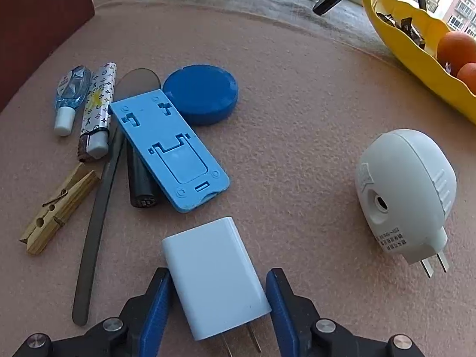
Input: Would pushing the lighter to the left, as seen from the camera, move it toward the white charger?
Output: No
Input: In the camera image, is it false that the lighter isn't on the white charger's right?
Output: No
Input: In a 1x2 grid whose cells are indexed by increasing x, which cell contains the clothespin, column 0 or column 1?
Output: Column 0
